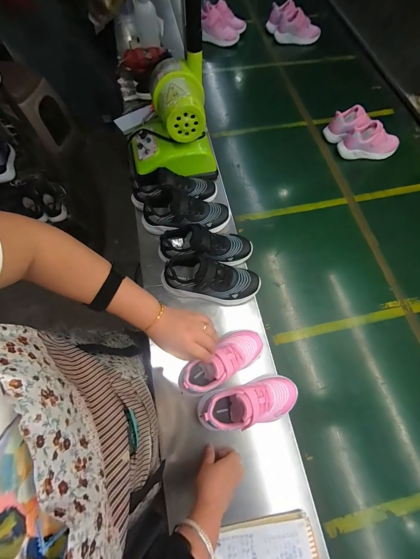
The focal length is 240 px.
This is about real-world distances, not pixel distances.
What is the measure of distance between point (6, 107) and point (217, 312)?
148.8cm

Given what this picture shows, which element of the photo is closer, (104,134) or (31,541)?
(31,541)

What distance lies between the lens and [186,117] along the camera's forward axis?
1.854 feet

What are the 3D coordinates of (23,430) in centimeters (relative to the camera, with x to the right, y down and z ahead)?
(-10.9, 8.8, 14.2)

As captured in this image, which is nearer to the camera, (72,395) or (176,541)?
(72,395)

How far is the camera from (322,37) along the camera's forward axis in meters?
1.041

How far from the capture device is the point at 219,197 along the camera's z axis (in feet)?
2.418

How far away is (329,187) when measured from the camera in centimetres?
105.3

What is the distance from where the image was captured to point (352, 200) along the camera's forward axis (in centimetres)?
74.2

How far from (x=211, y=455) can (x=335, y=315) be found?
421 mm

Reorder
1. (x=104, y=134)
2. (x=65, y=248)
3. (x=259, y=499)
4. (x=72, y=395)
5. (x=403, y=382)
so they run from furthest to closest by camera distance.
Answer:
1. (x=104, y=134)
2. (x=403, y=382)
3. (x=259, y=499)
4. (x=65, y=248)
5. (x=72, y=395)

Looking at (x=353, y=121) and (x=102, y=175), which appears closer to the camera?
(x=353, y=121)

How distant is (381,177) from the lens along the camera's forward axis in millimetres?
1025

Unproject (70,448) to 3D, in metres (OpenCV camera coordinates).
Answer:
(-0.097, 0.117, 0.169)

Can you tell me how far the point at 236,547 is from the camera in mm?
414

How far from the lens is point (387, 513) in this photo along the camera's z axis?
46.0cm

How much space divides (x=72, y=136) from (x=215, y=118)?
1032 mm

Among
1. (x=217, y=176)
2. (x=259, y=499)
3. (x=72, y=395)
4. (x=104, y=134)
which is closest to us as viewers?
(x=72, y=395)

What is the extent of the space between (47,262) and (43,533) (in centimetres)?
24.0

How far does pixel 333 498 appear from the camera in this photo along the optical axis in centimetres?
47.8

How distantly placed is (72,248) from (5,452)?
8.97 inches

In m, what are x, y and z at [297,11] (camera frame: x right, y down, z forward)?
(0.353, -1.081, 0.980)

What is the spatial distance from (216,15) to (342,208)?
3.136 ft
